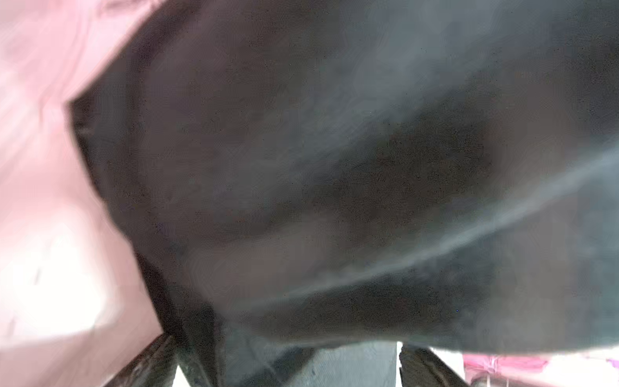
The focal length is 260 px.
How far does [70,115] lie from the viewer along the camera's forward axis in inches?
2.81

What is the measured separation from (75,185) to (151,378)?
56 millimetres

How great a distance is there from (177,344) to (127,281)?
2.9 cm

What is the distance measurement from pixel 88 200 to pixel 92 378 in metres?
0.049

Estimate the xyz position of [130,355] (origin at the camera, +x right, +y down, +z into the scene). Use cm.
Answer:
(-5.8, 4.9, 7.9)

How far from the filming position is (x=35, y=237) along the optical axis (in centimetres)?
6.3

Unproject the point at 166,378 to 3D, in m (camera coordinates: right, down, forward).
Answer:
(-0.046, 0.055, 0.079)

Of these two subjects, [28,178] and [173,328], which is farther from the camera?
[173,328]

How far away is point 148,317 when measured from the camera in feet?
0.277

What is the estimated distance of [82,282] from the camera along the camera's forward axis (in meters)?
0.070

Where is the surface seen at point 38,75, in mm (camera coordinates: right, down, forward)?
(-73, -30, 66)

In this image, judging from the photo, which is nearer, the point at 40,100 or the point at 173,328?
the point at 40,100

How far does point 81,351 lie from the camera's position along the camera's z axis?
6.9 centimetres

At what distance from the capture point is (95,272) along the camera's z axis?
0.073 meters

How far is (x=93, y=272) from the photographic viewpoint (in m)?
0.073

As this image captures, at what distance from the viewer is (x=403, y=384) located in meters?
0.100

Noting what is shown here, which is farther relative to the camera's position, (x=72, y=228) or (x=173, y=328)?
(x=173, y=328)

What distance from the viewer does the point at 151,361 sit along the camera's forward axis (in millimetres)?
71

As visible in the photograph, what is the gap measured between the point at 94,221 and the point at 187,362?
0.190 ft

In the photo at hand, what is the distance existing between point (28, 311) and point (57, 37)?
0.231 feet
